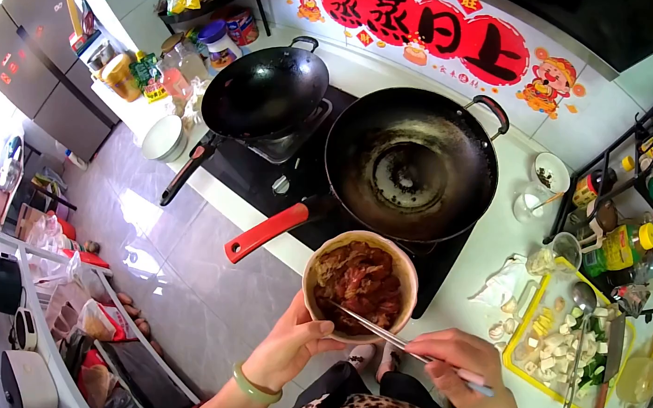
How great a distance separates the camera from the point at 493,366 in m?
0.20

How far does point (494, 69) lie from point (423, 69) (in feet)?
0.68

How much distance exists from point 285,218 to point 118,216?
2.07 m

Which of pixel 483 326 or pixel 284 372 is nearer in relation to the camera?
pixel 284 372

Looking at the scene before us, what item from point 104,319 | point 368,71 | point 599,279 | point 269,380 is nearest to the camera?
point 269,380

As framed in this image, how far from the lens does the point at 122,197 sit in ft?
10.25

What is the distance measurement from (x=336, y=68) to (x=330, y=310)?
2.384 feet

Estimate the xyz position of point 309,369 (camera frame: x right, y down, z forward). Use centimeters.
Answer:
(-9.3, 75.8, 115.9)

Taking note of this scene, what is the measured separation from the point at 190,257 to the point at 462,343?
1.61m

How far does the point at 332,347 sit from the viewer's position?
346 mm

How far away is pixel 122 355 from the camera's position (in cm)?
90.4

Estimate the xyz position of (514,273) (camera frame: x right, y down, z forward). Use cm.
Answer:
(40.9, 14.5, 51.3)

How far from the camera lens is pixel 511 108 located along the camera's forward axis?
1.911 ft

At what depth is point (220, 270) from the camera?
1449mm

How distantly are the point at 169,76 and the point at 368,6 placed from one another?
2.131 feet

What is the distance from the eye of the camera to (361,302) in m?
0.33

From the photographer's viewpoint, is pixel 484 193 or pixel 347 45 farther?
pixel 347 45

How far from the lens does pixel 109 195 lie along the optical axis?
1787 mm

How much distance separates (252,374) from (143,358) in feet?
3.93

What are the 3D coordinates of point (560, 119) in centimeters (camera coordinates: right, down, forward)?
(54.1, -21.6, 48.4)

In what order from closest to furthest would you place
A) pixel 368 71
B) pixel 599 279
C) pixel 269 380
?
pixel 269 380, pixel 599 279, pixel 368 71

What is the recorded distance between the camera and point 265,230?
432 mm
